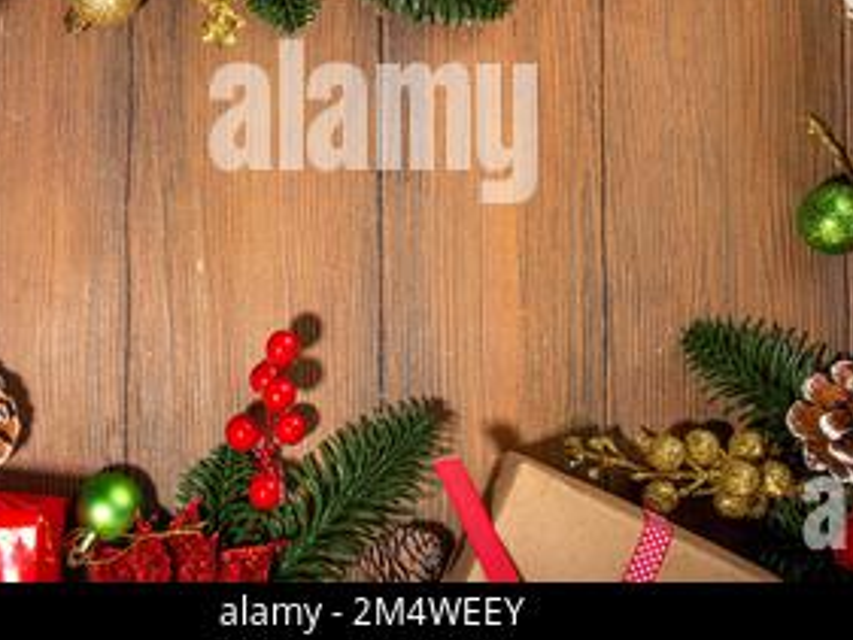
**Estimate, in the real 3D scene, the distance from the brown paper package at (587, 535) to the green bauble at (842, 216). I need it in centimetres.**
15.0 centimetres

**depth from camera for the spot at (560, 89)
I need it in centimetres.**
82.8 centimetres

**Give me the depth of the green bauble at (842, 216). I need it in centimetres.**
79.7 centimetres

**How far is the spot at (787, 125) located from the spot at (578, 365)? I need it in centimetres.**
12.1 centimetres

**I need the actual distance from the spot at (144, 338) to the spot at (560, 89), not the on-screen one. I need it in centimetres.**
18.5 centimetres

**what is distance of the spot at (787, 125) to the camera
I need it in centimetres.**
82.5 centimetres

**Where along the depth axis is the brown paper package at (587, 535), counting from the camera? I need it in centimetres.**
78.2 centimetres

**What depth does the camera see the spot at (144, 338) at? I need it in centimetres.**
82.7 centimetres

